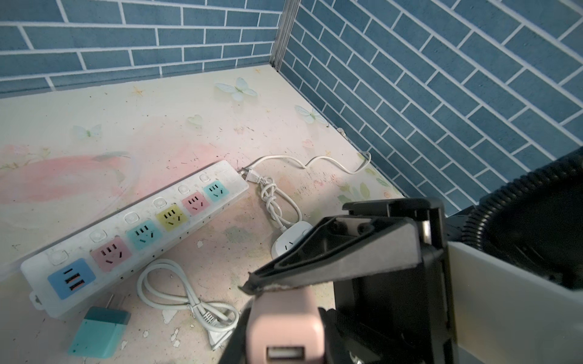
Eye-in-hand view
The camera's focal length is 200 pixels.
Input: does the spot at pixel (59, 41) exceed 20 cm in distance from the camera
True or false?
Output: True.
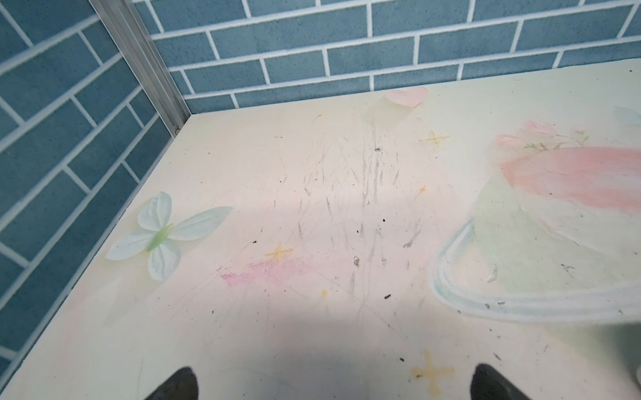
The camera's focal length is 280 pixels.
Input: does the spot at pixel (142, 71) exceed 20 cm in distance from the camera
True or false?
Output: True.
